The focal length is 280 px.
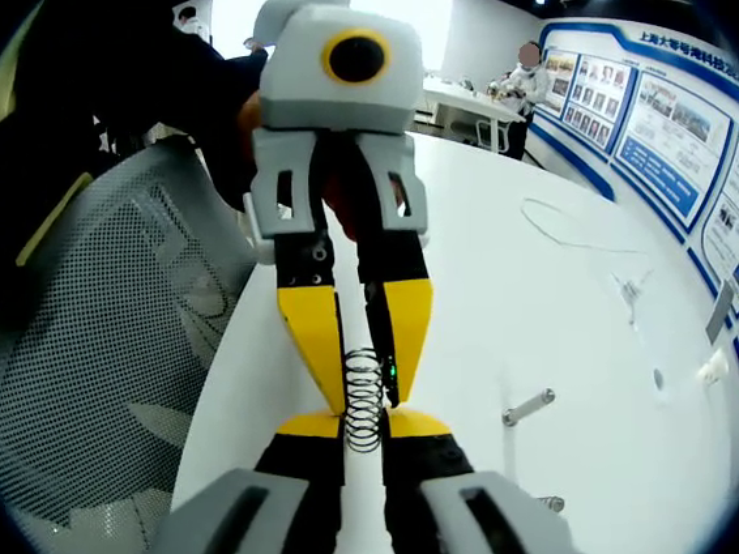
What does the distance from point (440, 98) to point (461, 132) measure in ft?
2.08

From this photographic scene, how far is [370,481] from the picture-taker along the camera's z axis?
15.6cm

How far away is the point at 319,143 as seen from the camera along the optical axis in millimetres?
120

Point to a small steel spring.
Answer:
[361,400]

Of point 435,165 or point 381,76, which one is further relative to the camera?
point 435,165

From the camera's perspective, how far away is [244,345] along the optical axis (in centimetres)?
21.6

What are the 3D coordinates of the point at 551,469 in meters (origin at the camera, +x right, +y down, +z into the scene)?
(0.164, 0.171, 0.159)

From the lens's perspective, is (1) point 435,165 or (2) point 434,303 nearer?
(2) point 434,303

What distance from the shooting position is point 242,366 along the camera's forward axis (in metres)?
0.20

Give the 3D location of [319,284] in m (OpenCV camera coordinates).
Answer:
(-0.018, 0.003, 0.098)

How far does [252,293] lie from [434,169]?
1.386 ft

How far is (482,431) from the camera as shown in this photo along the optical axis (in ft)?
0.61

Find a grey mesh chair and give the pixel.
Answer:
[99,348]

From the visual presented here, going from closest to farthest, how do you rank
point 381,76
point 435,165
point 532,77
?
point 381,76 → point 435,165 → point 532,77

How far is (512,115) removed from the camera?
1.60 m

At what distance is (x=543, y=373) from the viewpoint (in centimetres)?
22.9

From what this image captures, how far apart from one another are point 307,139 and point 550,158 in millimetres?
3838

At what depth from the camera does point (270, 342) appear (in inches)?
8.75
